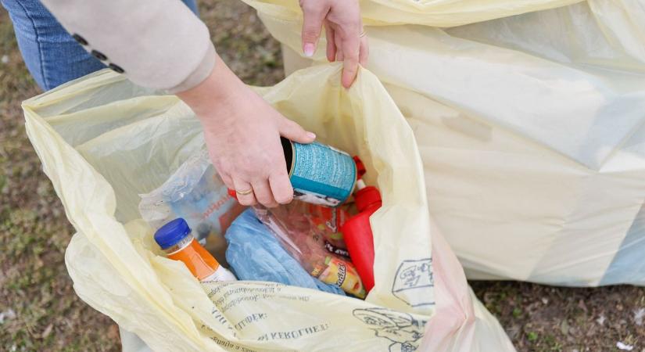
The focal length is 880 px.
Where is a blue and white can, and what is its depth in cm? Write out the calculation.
Location: (320, 173)
Endpoints: (282, 148), (351, 192)
Span in the image = √((351 - 282)² + (192 - 148)²) = 82 px
Physical span ≈ 10.2 cm
Depth = focal length × physical span / span in the image = 880 × 10.2 / 82 = 109.5 cm
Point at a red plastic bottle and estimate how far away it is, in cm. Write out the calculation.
Location: (363, 232)
Endpoints: (362, 180), (365, 289)
Span in the image = √((365 - 362)² + (289 - 180)²) = 109 px
Physical span ≈ 14.0 cm
Depth = focal length × physical span / span in the image = 880 × 14.0 / 109 = 113.0 cm
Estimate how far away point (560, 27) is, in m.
1.122
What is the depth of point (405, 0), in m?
1.091
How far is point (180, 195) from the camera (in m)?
1.162
